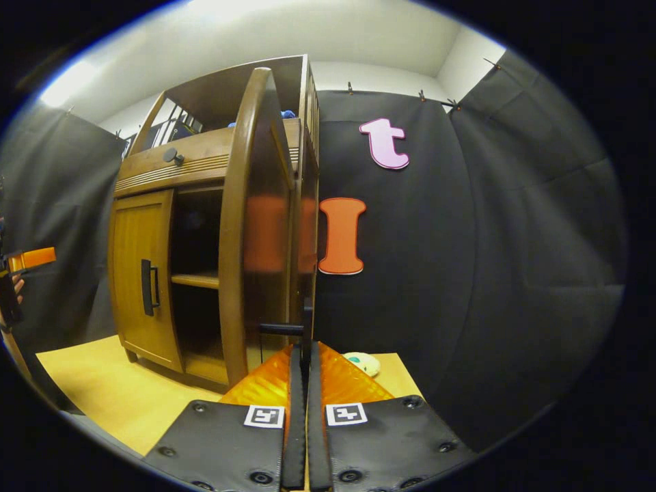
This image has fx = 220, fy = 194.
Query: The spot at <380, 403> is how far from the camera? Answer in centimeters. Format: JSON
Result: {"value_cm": 6.2}
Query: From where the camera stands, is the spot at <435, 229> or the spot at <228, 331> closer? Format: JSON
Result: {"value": "spot at <228, 331>"}
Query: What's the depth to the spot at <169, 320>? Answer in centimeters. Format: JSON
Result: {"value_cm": 34.7}
